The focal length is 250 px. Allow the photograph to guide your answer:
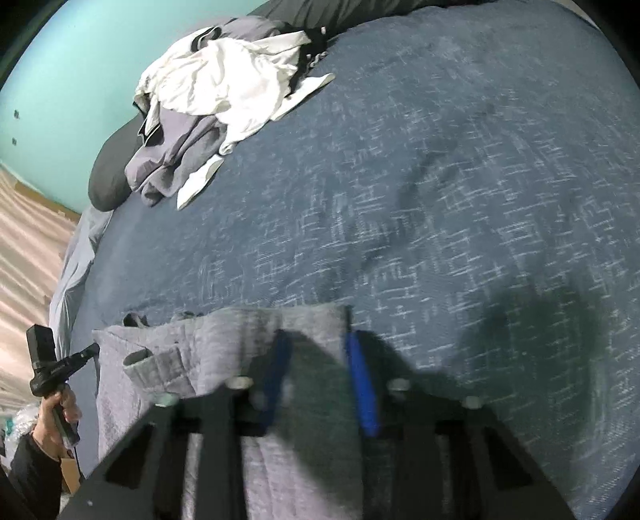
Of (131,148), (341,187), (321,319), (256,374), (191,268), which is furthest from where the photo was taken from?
(131,148)

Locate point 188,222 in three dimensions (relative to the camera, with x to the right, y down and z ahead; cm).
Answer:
(-17.2, -6.8, 28.5)

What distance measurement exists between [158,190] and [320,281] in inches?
16.85

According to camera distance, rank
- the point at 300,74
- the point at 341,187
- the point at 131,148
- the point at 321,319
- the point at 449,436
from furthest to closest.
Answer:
the point at 131,148, the point at 300,74, the point at 341,187, the point at 321,319, the point at 449,436

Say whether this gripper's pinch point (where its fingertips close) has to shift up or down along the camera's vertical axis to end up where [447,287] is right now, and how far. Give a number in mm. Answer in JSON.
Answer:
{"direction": "up", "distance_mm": 30}

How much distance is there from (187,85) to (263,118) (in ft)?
0.678

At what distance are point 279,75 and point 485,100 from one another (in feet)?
0.966

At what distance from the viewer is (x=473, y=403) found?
0.213ft

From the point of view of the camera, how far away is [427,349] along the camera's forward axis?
0.336 feet

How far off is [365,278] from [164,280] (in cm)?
25.0

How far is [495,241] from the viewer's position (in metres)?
0.100

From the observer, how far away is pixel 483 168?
4.53 inches

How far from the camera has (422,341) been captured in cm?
10.5

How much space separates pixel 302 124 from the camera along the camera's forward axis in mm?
240

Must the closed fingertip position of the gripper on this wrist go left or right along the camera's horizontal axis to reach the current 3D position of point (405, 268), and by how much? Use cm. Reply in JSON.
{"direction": "right", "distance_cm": 4.3}

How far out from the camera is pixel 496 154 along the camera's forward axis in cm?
11.2

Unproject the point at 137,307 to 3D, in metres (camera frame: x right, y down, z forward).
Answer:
(-0.261, 0.047, 0.278)

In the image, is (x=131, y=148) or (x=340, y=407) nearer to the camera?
(x=340, y=407)

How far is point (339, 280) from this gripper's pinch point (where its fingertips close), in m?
0.036

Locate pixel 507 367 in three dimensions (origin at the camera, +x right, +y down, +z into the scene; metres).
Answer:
(0.083, 0.041, 0.079)

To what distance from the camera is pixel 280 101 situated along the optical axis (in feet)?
0.950

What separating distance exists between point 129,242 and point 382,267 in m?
0.598

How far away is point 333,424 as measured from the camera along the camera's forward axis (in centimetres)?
9.6

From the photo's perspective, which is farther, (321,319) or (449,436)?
(321,319)

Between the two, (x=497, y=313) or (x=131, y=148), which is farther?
(x=131, y=148)

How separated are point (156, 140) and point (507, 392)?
64.8 cm

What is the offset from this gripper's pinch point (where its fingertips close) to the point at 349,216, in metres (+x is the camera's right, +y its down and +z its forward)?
(0.018, -0.073, 0.023)
